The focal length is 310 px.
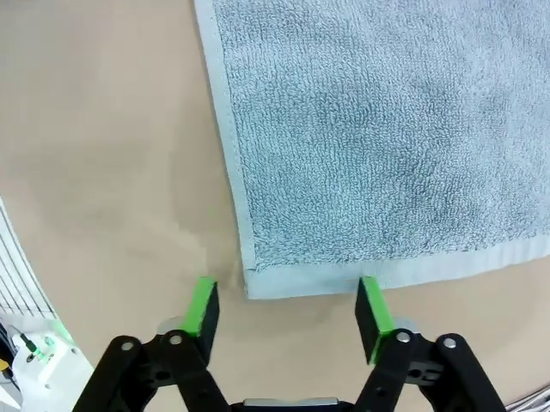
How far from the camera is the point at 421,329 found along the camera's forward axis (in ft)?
0.571

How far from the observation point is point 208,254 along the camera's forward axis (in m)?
0.149

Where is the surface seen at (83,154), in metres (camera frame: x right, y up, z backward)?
(-0.092, 0.027, -0.127)

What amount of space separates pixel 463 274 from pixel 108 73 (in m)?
0.209

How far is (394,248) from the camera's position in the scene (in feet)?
0.483

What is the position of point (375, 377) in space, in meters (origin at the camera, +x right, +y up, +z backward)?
(0.029, -0.048, -0.079)

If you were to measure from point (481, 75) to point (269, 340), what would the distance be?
0.181 meters

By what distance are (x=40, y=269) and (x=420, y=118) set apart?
230 mm

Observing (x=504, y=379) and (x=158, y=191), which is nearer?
(x=158, y=191)

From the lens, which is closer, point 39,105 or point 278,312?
point 39,105

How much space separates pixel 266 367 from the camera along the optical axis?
18.8 centimetres

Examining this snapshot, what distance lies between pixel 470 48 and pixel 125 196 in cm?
17.3

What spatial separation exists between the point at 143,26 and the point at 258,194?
89 mm

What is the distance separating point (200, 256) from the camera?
150 mm

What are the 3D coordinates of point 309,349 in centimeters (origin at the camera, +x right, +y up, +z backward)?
(2.1, -8.5, -17.9)

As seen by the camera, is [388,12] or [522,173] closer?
[388,12]

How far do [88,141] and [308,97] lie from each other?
3.98 inches

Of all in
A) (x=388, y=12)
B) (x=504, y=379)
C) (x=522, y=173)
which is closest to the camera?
(x=388, y=12)

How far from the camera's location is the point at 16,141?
4.80 inches

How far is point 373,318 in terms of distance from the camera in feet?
0.361

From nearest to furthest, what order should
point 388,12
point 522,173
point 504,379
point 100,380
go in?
point 100,380 < point 388,12 < point 522,173 < point 504,379

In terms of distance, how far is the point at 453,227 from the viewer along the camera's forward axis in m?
0.142

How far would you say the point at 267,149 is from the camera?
128 millimetres
